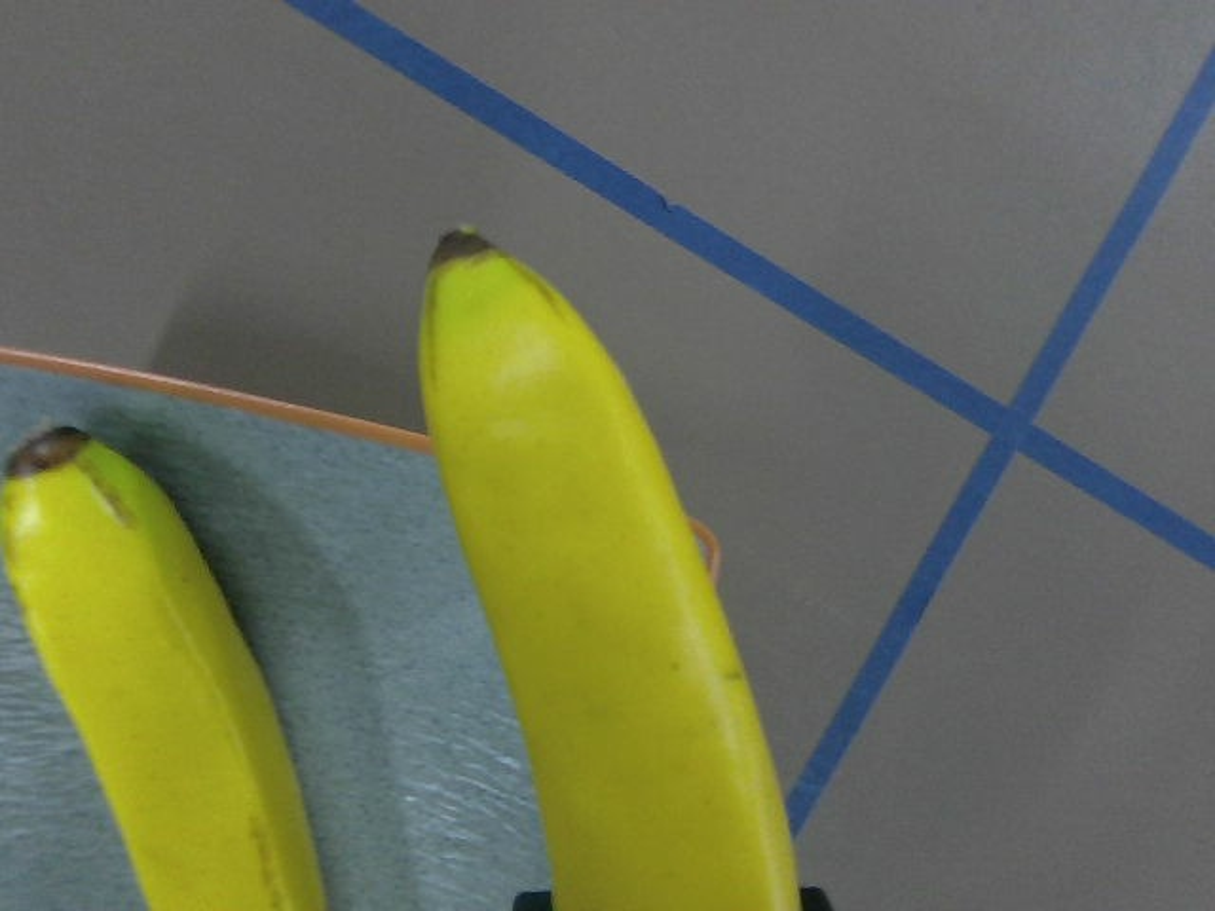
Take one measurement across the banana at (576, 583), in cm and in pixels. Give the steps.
Actual size ≈ 3.4 cm
Edges: (484, 608), (697, 551)
Apparent size = √((697 − 484)² + (608 − 551)²) = 220 px
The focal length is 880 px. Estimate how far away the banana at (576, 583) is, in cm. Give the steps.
Distance from the camera = focal length × actual size ÷ apparent size = 880 × 3.4 ÷ 220 = 13.6 cm
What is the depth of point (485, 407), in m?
0.134
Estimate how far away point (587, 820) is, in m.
0.124
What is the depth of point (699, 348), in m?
0.285
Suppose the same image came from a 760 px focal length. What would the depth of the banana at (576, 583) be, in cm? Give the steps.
Distance from the camera = focal length × actual size ÷ apparent size = 760 × 3.4 ÷ 220 = 11.7 cm
